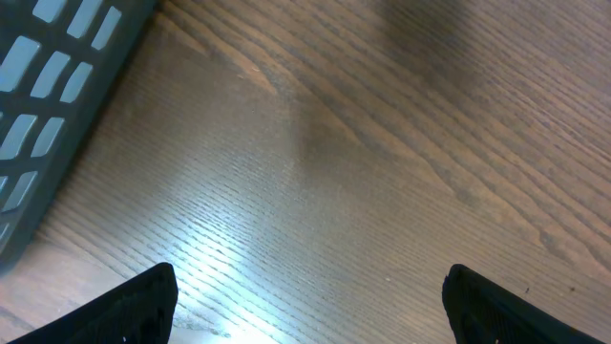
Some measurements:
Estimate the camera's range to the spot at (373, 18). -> ~23.8 cm
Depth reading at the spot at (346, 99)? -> ~24.0 cm
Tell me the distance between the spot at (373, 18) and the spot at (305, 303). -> ~23.0 cm
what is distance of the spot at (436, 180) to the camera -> ~24.7 cm
